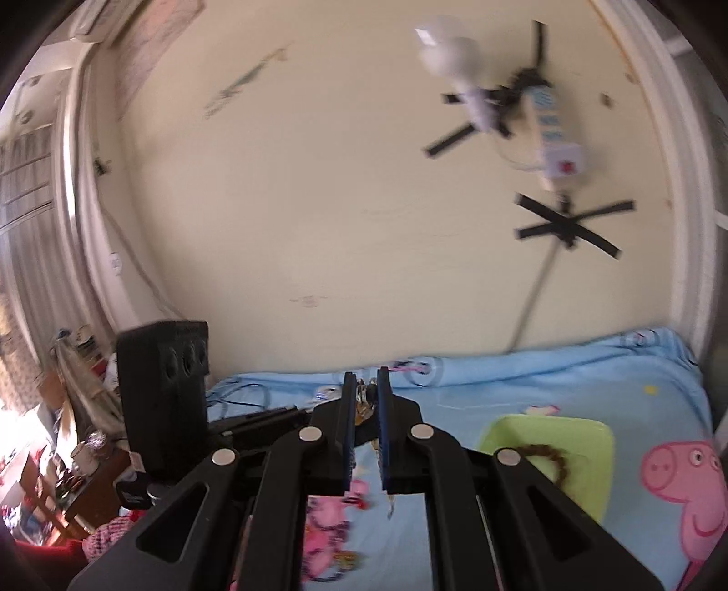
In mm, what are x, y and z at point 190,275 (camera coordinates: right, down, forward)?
(-501, -99, 683)

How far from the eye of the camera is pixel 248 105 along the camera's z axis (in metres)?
0.413

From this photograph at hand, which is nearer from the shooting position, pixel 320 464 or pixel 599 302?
pixel 320 464

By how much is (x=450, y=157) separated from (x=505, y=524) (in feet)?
1.415

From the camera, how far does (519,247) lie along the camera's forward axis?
380mm

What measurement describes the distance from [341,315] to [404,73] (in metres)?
0.462

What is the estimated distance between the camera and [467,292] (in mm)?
445

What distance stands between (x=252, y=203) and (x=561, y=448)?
2.209 ft

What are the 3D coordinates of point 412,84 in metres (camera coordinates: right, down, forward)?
(0.071, -0.347, 0.322)

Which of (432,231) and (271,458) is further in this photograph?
(432,231)

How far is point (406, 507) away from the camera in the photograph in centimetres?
29.2

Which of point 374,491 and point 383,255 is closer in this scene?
point 374,491

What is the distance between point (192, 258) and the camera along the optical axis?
653 millimetres

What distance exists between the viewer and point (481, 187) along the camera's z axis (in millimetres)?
365

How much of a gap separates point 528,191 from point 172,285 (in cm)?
95.5

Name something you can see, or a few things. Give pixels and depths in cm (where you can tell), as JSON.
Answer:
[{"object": "brown braided band", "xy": [553, 457]}, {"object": "blue cartoon bedsheet", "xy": [501, 387], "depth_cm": 43.0}, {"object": "green tray", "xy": [587, 459]}]

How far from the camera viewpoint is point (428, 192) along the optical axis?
39.7cm

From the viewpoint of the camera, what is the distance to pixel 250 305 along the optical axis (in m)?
0.640
